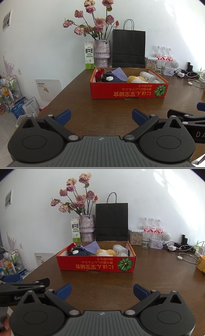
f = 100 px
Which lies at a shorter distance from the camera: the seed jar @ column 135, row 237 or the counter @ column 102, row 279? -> counter
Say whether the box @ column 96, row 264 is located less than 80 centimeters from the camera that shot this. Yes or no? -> Yes.
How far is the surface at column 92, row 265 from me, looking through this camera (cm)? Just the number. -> 37.8
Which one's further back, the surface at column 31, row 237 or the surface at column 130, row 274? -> surface at column 31, row 237
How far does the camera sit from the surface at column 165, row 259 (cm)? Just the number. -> 47.3
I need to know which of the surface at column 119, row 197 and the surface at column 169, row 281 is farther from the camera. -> surface at column 119, row 197
